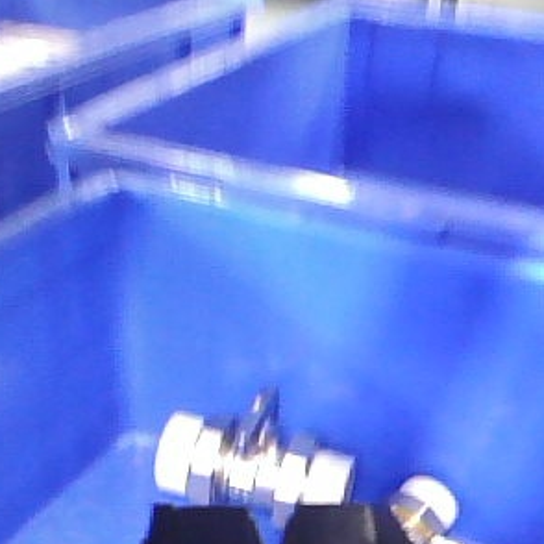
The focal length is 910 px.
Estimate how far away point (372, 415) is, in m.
0.463
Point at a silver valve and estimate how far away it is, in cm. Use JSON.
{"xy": [235, 459], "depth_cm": 46.1}
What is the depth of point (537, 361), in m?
0.413
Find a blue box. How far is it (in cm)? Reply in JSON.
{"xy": [502, 117], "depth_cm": 82.0}
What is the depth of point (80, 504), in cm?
47.3
